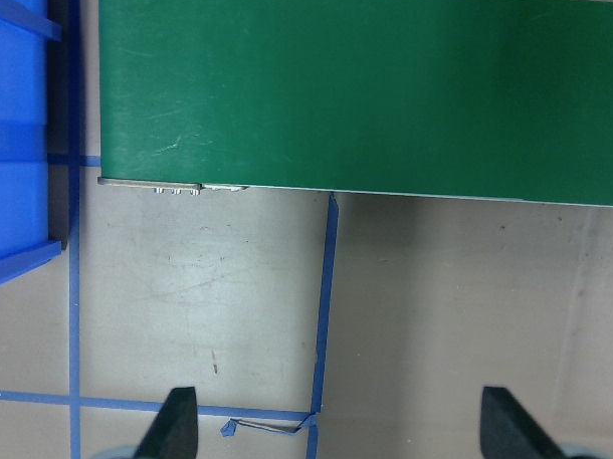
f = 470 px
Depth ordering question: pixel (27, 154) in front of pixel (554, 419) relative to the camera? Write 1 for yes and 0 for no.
1
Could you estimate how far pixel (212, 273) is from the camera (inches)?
17.5 inches
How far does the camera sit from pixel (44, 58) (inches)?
15.7 inches
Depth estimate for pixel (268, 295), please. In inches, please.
17.7 inches
